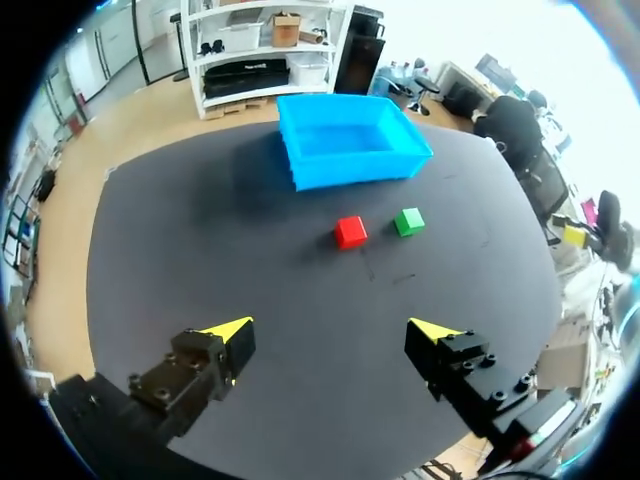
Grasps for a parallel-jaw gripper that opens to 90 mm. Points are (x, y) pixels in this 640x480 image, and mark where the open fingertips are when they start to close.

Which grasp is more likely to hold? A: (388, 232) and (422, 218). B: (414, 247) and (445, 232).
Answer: A

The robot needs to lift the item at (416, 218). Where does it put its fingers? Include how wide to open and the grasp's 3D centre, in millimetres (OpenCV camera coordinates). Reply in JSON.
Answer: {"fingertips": [[400, 204], [414, 247]], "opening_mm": 75, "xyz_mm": [118, -30, 305]}

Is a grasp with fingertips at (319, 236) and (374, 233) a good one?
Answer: Yes

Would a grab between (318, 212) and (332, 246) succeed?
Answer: No

